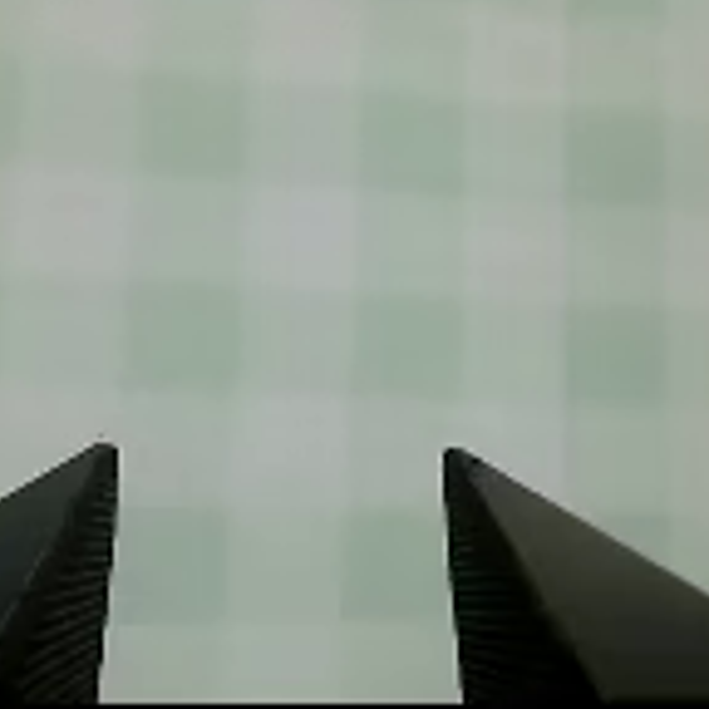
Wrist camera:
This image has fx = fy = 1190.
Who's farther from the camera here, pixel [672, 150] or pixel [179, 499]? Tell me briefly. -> Pixel [672, 150] is more distant.
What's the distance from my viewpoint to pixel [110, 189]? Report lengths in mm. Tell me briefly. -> Pixel [110, 189] sits about 384 mm away.
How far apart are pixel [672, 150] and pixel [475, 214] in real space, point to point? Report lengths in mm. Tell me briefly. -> Estimated: 81 mm.
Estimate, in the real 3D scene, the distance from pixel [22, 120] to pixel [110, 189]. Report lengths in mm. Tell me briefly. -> roughly 36 mm
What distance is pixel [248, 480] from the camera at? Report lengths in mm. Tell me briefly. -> About 381 mm.
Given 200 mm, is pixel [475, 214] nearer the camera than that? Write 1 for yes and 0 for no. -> 0
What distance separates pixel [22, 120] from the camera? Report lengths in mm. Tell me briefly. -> I'd say 379 mm.
